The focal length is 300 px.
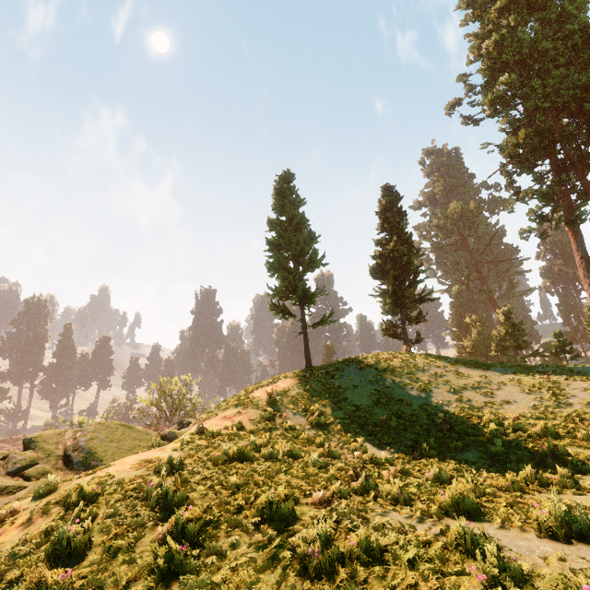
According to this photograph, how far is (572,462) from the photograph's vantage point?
312 inches

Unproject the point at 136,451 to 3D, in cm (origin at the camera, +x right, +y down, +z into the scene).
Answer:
(-623, 616, 1162)

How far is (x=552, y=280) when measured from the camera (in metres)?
70.4

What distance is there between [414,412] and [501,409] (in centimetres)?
348

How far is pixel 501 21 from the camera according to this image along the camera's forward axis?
28.7 meters

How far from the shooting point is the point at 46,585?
4.03 m

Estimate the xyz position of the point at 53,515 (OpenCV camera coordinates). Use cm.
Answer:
(-483, 440, 588)

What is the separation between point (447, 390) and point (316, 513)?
12259 mm

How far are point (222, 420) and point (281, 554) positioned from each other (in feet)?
33.2

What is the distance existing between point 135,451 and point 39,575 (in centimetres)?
781

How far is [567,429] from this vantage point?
10125 millimetres

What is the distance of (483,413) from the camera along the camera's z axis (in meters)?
12.5

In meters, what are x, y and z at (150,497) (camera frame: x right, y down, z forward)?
(-2.86, 4.01, 5.84)

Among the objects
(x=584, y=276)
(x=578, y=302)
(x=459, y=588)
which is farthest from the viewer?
(x=578, y=302)

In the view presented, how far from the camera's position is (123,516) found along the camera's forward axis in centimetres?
541

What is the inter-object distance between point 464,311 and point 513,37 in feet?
152

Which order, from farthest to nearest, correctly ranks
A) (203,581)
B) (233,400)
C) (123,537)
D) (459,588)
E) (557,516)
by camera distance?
(233,400), (123,537), (557,516), (203,581), (459,588)

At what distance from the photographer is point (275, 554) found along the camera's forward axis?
4387 mm

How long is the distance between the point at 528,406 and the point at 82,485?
15406 mm

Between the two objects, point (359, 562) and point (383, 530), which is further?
point (383, 530)

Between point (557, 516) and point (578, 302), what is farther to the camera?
point (578, 302)

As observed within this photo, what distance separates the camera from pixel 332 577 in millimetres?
3834

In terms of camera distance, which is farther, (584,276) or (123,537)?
(584,276)
